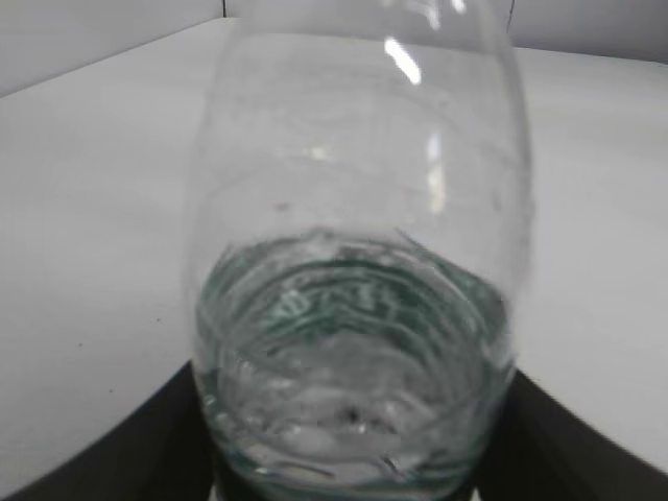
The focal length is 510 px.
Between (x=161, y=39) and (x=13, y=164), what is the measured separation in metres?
0.352

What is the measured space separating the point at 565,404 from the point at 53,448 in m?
0.172

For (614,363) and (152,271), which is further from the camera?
(152,271)

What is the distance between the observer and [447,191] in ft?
1.059

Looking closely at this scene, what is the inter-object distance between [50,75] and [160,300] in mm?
373

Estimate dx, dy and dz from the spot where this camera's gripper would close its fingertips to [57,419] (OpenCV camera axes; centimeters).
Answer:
(-9.3, 2.5, 5.0)

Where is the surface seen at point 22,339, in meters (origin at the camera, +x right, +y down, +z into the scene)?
(-0.119, 0.041, 0.198)

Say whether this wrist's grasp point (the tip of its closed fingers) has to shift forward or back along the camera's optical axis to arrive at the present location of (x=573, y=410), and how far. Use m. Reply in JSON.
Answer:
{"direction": "forward", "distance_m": 0.064}

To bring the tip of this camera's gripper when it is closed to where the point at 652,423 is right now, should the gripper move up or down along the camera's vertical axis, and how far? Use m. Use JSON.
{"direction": "down", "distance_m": 0.031}

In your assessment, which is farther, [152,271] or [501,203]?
[501,203]

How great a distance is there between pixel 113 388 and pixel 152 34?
55.1 cm

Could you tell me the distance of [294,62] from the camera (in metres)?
0.494

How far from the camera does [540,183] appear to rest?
33.4cm

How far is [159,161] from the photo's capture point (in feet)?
1.131

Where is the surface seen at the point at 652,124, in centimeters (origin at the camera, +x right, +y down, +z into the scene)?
(26.2, -8.9, 42.6)

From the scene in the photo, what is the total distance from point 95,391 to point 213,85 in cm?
34.5

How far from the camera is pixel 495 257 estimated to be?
0.269 metres

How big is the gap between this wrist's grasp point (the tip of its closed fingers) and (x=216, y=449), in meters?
0.032

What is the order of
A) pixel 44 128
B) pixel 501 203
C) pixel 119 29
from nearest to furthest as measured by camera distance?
pixel 501 203, pixel 44 128, pixel 119 29

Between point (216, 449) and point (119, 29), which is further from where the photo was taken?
point (119, 29)

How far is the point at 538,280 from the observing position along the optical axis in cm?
24.8

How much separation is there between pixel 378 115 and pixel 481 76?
0.158 meters

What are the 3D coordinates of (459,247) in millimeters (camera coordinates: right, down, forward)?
(67, 8, 274)

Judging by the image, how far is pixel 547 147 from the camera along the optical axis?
1.252 feet

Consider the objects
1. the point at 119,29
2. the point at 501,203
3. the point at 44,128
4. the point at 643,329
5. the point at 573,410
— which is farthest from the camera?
the point at 119,29

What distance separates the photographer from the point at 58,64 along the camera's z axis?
0.498 metres

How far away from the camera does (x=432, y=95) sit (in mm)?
452
